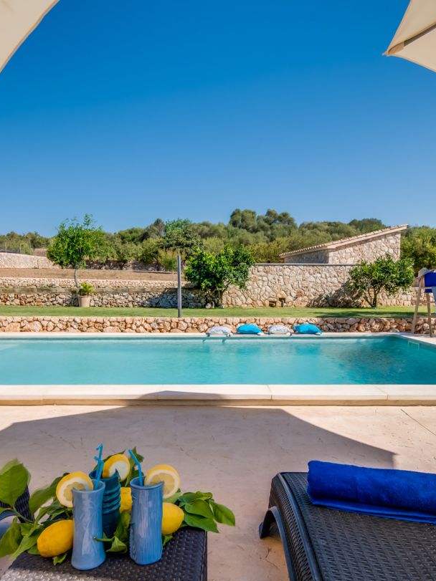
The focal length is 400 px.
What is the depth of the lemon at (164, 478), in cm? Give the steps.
Endpoints: (144, 482), (180, 482)
Real size ≈ 11.8 cm
Size in the image = 180 − 144 = 36 px
Depth = focal length × real size / size in the image = 400 × 11.8 / 36 = 131.1 cm
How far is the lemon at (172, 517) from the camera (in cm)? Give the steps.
Endpoints: (171, 502), (169, 535)
Real size ≈ 10.8 cm
Size in the image = √((171 − 169)² + (535 − 502)²) = 33 px
Depth = focal length × real size / size in the image = 400 × 10.8 / 33 = 130.9 cm
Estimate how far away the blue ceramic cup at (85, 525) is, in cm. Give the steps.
Endpoints: (93, 483), (93, 569)
Real size ≈ 24.7 cm
Size in the image = 569 − 483 = 86 px
Depth = focal length × real size / size in the image = 400 × 24.7 / 86 = 114.9 cm
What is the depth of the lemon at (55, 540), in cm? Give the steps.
Endpoints: (55, 521), (55, 557)
Real size ≈ 10.7 cm
Size in the image = 557 − 521 = 36 px
Depth = focal length × real size / size in the image = 400 × 10.7 / 36 = 118.9 cm
